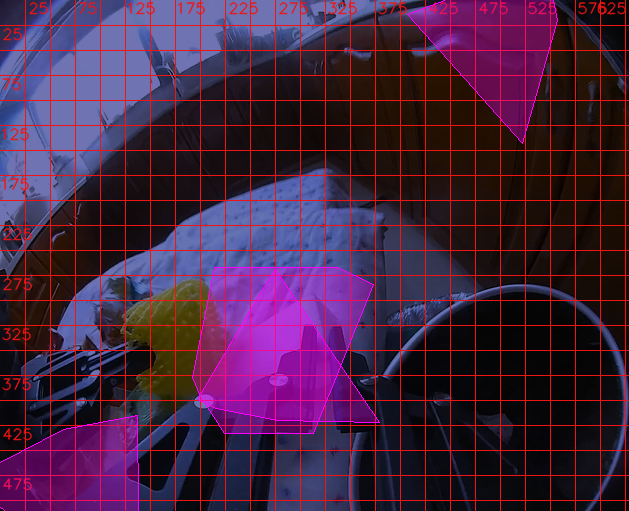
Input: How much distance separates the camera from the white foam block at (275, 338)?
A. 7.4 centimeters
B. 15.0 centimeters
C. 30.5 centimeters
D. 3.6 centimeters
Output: B
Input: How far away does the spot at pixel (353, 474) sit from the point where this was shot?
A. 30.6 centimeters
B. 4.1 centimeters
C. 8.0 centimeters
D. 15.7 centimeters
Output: C
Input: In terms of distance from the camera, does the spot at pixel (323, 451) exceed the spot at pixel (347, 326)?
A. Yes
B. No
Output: B
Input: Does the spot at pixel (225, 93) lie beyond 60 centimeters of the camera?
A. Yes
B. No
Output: A
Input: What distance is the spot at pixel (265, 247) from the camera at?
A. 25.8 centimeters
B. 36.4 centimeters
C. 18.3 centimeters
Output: A
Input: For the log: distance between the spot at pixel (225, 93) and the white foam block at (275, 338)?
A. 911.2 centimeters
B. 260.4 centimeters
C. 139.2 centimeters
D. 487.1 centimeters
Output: C
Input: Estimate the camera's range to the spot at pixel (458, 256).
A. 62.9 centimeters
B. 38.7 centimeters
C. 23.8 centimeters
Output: A
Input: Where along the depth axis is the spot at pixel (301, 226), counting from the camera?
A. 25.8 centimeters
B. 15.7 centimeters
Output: A
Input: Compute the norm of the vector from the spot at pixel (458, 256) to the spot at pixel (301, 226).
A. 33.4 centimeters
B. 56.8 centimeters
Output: B
